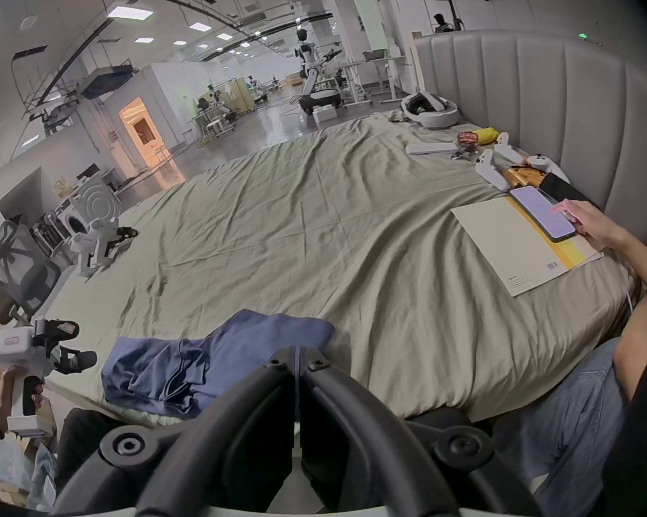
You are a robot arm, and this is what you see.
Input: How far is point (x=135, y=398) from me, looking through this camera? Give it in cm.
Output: About 25.4 centimeters
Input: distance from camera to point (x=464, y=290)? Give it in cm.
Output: About 29.8 centimeters
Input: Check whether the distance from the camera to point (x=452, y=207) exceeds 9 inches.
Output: Yes
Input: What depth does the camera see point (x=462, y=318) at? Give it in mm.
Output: About 272 millimeters
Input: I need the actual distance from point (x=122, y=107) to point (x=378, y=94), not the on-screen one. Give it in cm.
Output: About 736.2 centimeters
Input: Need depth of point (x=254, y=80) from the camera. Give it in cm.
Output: About 533.1 centimeters
